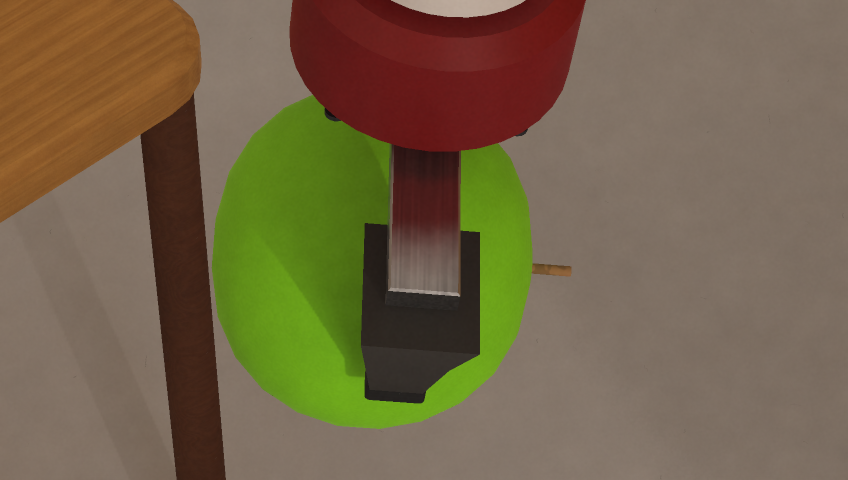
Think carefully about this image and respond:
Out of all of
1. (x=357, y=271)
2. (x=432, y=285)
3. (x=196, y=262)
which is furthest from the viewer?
(x=196, y=262)

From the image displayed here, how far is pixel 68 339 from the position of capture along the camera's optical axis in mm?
1712

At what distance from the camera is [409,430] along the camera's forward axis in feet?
5.442

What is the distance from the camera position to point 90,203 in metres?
1.801

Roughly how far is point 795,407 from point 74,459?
46.8 centimetres

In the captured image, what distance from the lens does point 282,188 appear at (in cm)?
58.4

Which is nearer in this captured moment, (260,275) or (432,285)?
(432,285)

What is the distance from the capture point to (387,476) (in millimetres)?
1632

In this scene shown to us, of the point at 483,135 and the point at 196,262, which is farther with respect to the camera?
the point at 196,262

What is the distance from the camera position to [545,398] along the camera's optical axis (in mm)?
1678

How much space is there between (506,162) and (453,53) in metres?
0.091

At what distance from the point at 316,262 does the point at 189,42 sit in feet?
2.194

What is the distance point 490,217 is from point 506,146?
1.256 meters

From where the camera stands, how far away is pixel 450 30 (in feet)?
1.698

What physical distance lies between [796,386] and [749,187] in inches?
7.30

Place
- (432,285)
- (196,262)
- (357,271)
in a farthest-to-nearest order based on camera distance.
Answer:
(196,262) → (357,271) → (432,285)

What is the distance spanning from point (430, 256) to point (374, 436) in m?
1.136

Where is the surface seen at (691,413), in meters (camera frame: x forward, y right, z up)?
(1.670, 0.174, -0.113)

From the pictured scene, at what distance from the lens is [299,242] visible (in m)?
0.579

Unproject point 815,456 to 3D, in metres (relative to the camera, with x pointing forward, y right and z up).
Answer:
(1.645, 0.251, -0.139)

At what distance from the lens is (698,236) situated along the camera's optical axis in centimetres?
178.1

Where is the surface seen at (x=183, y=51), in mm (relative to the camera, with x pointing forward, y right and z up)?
(1227, -115, 90)

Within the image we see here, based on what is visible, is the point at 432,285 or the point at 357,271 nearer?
the point at 432,285
